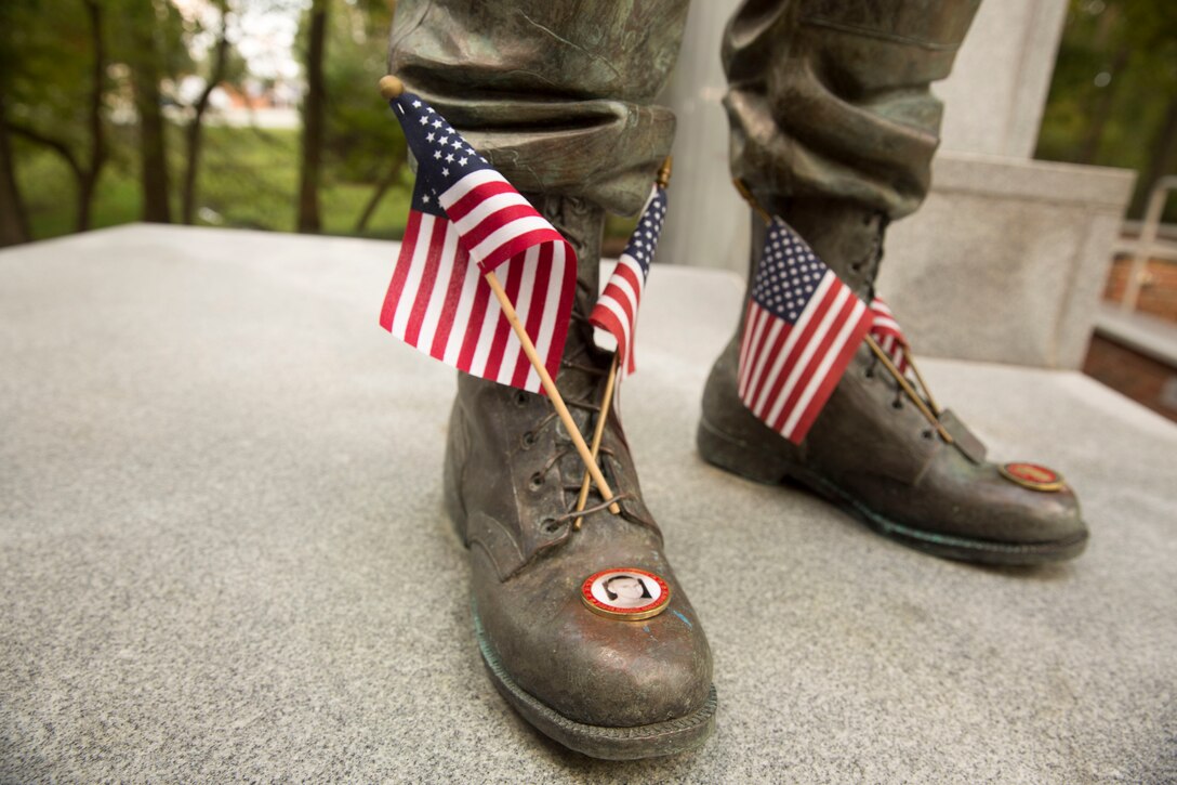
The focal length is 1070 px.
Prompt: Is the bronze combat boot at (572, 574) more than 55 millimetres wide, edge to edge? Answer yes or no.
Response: yes

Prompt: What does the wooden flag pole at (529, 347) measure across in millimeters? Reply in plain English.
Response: I'd estimate 4 millimetres.

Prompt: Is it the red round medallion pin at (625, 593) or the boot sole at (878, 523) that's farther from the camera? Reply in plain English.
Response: the boot sole

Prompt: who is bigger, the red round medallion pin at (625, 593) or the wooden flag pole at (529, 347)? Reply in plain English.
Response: That would be the wooden flag pole.

